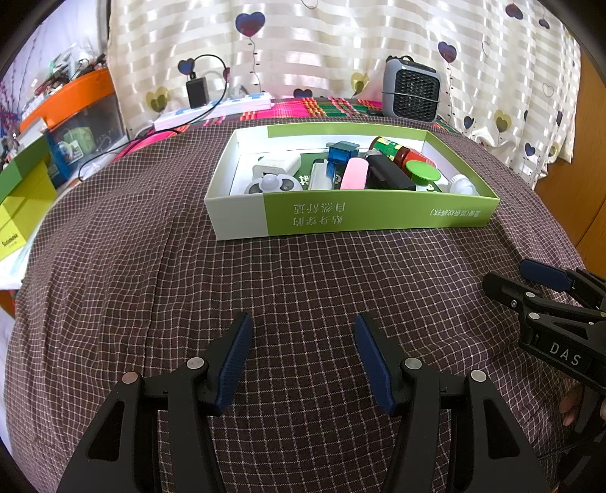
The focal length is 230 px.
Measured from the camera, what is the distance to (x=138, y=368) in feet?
0.32

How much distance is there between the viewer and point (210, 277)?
14.2cm

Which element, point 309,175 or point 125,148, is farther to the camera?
point 125,148

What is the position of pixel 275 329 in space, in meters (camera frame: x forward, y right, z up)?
(0.121, -0.015, -0.039)

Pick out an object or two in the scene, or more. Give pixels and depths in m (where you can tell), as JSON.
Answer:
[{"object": "pink case", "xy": [354, 173], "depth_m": 0.175}, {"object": "orange-lidded bin", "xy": [72, 99]}, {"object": "red-lidded jar", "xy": [394, 150], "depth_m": 0.198}, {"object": "green-capped bottle", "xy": [422, 171], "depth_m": 0.171}, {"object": "white gadget", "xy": [275, 165], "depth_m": 0.186}, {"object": "white power strip", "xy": [219, 110], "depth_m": 0.380}]

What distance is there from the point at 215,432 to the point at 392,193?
0.17 metres

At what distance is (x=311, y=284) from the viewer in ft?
0.46

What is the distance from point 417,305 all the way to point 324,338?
0.204 feet

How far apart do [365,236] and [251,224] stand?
0.08m

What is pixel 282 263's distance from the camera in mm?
150

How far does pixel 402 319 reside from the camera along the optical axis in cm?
12.4

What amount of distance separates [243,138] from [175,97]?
0.40m

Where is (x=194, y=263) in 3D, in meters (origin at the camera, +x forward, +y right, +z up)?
(0.148, -0.073, -0.004)

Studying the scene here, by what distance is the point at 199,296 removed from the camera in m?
0.13

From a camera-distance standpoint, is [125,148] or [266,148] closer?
[266,148]

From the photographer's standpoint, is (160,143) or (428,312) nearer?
(428,312)

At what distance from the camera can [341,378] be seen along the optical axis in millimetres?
102

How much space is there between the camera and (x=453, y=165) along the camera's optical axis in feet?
0.67
